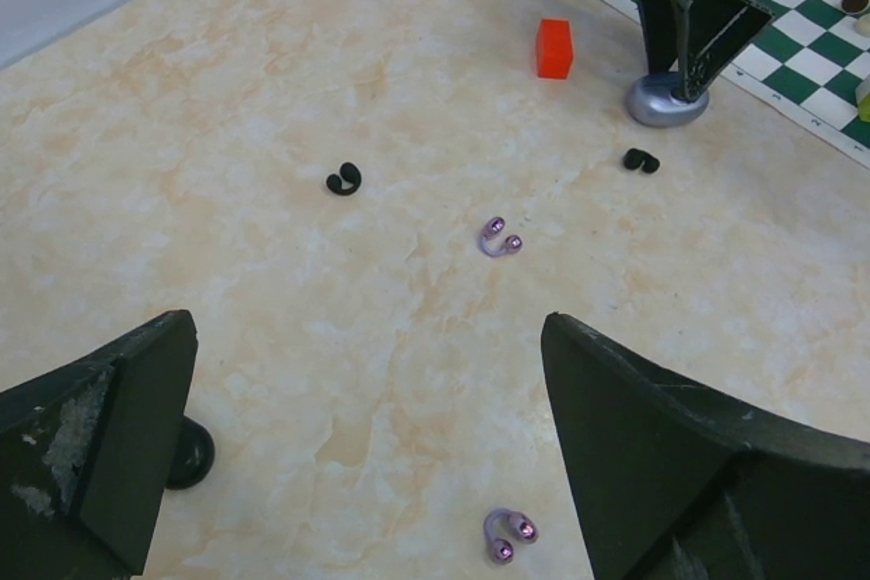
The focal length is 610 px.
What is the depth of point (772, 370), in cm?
39.0
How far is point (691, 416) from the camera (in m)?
0.084
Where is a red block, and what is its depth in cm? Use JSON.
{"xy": [552, 45], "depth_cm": 52.0}
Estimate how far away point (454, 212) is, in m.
0.459
